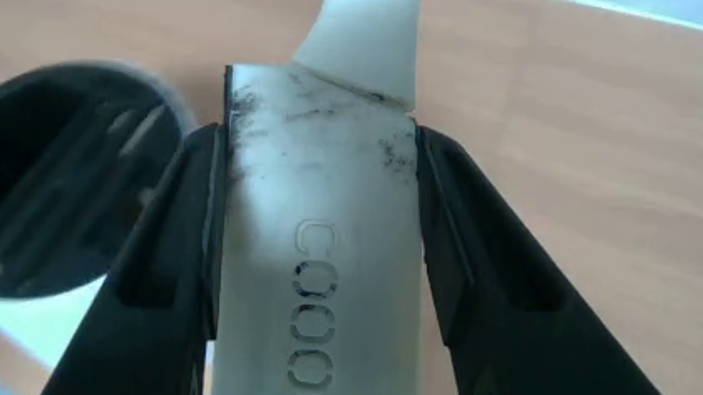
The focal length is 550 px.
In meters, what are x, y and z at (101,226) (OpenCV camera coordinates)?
(-0.118, 0.014, 0.247)

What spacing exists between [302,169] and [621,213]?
45.1 centimetres

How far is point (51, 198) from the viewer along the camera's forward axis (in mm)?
253

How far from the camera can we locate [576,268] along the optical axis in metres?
0.467

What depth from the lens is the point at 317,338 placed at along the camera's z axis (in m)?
0.110

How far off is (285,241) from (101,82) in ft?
0.747

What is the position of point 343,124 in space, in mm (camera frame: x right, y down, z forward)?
(-2, -16, 121)

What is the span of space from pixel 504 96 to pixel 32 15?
53.3 centimetres

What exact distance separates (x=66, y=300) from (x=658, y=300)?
0.425 meters

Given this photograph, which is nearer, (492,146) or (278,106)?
(278,106)

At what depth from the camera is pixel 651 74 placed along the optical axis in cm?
59.1

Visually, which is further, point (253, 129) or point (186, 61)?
point (186, 61)

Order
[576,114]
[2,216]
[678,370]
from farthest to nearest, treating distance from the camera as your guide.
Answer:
[576,114], [678,370], [2,216]

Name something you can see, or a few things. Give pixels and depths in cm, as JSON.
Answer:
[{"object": "knife", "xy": [322, 220], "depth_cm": 11.4}]

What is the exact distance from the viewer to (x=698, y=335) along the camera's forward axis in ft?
1.472

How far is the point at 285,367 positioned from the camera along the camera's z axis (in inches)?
4.29

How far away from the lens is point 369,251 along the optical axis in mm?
116

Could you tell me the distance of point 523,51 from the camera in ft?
1.959
